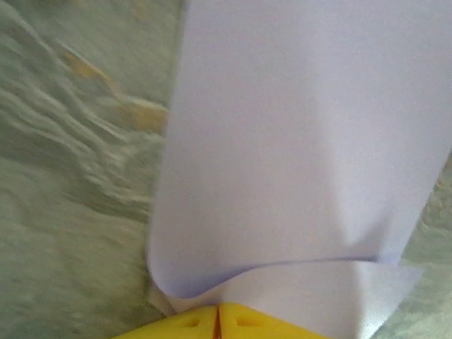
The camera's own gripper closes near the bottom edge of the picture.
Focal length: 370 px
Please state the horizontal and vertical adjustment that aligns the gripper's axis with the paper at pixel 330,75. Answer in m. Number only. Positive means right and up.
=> (0.026, 0.059)
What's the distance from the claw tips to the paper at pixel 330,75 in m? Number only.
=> 0.066
